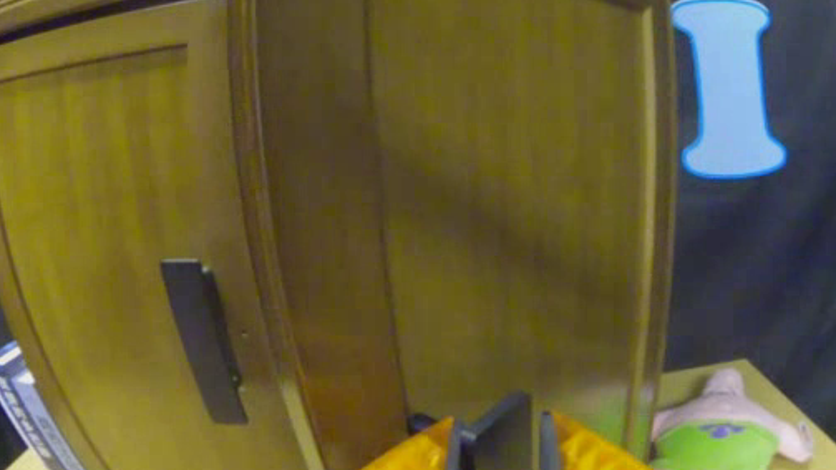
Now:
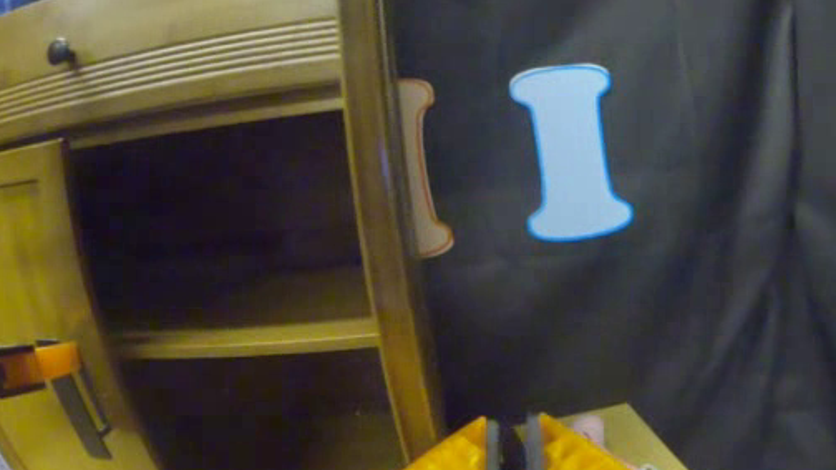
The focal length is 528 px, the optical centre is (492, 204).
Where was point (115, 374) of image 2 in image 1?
[256, 312]
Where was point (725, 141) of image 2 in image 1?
out of view
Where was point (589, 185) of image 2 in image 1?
[746, 122]
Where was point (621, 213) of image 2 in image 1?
[775, 155]
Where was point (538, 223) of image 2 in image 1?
[693, 157]
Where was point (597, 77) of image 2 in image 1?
[758, 13]
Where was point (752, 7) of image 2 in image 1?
out of view
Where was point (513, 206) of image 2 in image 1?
[668, 141]
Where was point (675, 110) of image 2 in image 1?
[826, 60]
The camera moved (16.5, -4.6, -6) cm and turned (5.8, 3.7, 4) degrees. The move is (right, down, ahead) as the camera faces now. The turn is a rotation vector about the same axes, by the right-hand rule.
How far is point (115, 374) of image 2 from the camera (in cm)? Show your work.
In image 1: (256, 312)
Lens distortion: too large to triangulate
Estimated depth ≈ 36.0 cm
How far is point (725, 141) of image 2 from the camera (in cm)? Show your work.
In image 1: out of view, so can't triangulate
Estimated depth ≈ 80.6 cm
